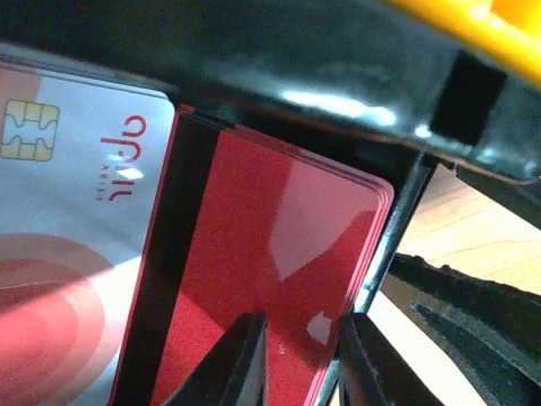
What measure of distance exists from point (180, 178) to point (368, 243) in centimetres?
5.0

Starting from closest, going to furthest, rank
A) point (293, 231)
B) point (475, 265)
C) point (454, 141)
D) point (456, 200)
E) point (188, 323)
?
1. point (454, 141)
2. point (293, 231)
3. point (188, 323)
4. point (456, 200)
5. point (475, 265)

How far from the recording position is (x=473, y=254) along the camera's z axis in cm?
18.5

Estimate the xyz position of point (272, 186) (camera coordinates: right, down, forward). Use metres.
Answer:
(0.000, -0.004, 0.095)

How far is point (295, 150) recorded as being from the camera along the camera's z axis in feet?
0.301

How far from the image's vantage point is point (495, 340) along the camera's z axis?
0.316 ft

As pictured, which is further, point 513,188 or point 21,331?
point 513,188

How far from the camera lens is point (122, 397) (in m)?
0.130

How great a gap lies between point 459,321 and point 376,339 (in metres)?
0.038

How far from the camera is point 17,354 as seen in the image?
0.361 ft

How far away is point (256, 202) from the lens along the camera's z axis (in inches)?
3.84

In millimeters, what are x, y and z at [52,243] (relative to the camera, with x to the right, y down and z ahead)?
(-49, 9, 103)

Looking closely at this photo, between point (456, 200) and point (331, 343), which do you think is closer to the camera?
point (331, 343)

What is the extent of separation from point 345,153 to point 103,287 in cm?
7.0

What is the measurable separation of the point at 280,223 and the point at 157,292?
0.143 ft

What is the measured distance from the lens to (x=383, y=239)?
0.292ft

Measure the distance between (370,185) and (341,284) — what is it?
2.1 centimetres

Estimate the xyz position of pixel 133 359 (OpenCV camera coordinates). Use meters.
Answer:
(-0.038, 0.043, 0.126)

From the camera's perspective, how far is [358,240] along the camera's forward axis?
85mm

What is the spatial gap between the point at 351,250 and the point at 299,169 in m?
0.020

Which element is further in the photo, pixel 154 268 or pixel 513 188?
pixel 513 188

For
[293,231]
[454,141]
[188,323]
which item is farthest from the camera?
[188,323]

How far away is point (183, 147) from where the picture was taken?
107 millimetres
